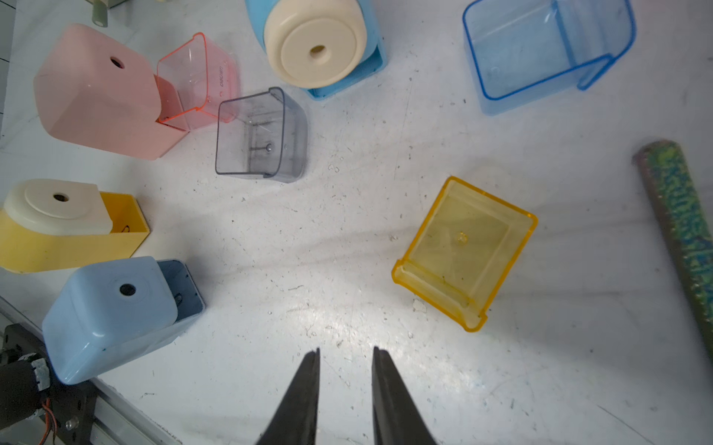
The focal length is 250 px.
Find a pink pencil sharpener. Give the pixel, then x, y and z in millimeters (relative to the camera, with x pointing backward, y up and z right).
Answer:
[99,93], at (-166, 80, -164)

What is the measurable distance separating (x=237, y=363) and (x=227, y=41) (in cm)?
25.8

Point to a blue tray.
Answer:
[540,50]

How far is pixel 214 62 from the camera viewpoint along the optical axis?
7.48 inches

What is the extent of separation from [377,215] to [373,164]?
3.2 cm

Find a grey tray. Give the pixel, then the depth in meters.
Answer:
[258, 135], 0.203 meters

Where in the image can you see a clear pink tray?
(200,77)

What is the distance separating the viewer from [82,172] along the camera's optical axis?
29.0 cm

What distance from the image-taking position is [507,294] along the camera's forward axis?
143mm

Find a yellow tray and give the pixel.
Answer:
(462,249)

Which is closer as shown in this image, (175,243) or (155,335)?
(155,335)

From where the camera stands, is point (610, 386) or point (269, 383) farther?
point (269, 383)

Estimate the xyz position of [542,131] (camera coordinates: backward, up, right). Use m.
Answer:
(-0.139, 0.047, 0.109)

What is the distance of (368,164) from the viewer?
0.172 m

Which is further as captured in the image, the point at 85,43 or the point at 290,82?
the point at 85,43

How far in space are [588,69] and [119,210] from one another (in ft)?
1.142

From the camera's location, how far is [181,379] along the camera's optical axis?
0.229 meters

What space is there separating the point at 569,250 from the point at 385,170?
4.34 inches

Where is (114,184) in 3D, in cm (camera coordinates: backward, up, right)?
(-26.8, 3.8, -24.8)

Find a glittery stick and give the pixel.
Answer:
(682, 231)

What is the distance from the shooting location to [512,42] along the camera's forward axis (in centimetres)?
14.4

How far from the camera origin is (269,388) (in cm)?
19.6

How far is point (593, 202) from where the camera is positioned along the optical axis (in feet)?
0.428
